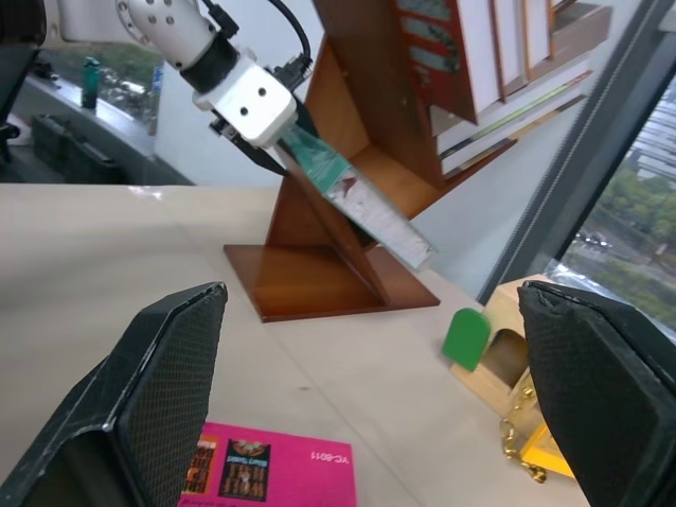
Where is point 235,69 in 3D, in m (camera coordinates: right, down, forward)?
(-0.078, -0.140, 0.315)

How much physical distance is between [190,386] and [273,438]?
24.5 cm

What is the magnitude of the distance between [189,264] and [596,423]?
1.602 ft

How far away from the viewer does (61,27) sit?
10.96 inches

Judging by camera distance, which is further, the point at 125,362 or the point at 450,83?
the point at 450,83

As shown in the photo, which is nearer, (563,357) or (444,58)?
(563,357)

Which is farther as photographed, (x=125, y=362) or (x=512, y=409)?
(x=512, y=409)

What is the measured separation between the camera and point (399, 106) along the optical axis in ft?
1.450

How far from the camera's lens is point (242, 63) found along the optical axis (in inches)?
12.40

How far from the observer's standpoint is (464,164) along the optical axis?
0.492 meters

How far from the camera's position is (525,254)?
0.825m

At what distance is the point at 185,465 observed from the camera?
7.6cm

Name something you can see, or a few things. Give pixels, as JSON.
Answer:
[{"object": "wooden bookshelf", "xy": [349, 226]}, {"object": "book", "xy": [359, 202]}]

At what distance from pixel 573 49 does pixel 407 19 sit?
18.9 centimetres

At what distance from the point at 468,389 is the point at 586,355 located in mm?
431

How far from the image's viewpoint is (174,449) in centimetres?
7.1

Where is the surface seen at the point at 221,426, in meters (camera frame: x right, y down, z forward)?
(-0.082, 0.122, 0.292)

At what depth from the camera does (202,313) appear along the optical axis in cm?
8.7
